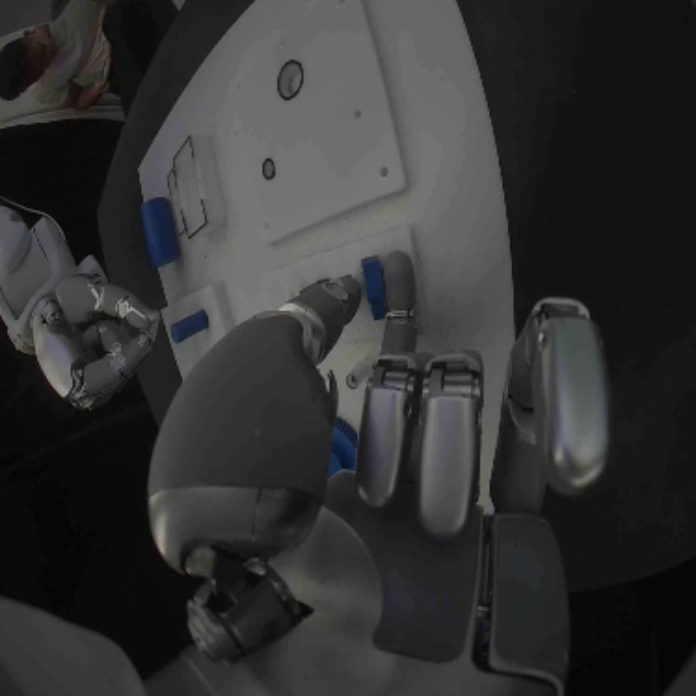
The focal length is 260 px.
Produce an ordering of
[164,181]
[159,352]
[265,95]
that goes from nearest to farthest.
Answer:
[265,95], [164,181], [159,352]

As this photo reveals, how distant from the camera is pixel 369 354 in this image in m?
0.167

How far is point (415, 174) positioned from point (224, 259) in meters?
0.174

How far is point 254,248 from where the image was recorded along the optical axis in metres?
0.186

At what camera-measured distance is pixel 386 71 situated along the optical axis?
0.105 meters

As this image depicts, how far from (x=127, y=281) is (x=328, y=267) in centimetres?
47.9

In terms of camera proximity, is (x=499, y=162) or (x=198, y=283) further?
(x=198, y=283)

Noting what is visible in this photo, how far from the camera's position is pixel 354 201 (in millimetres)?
131

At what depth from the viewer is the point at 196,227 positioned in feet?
0.605

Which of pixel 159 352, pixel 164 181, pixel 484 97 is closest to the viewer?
pixel 484 97

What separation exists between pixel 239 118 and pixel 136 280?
35.6 centimetres

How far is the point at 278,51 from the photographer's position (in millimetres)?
115

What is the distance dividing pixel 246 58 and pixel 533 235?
216 millimetres

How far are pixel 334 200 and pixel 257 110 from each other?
0.082 meters

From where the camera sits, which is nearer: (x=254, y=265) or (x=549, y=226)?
(x=549, y=226)

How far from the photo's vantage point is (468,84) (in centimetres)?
9.1

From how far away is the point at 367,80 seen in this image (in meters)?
0.104

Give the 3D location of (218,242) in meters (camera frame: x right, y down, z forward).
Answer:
(-0.119, -0.076, 0.204)

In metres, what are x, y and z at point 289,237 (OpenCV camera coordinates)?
(-0.042, -0.062, 0.167)

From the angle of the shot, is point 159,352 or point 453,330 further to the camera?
point 159,352

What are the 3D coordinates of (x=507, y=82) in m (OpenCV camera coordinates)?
(0.083, -0.109, 0.085)

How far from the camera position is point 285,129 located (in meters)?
0.133

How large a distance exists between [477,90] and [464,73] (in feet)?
0.033
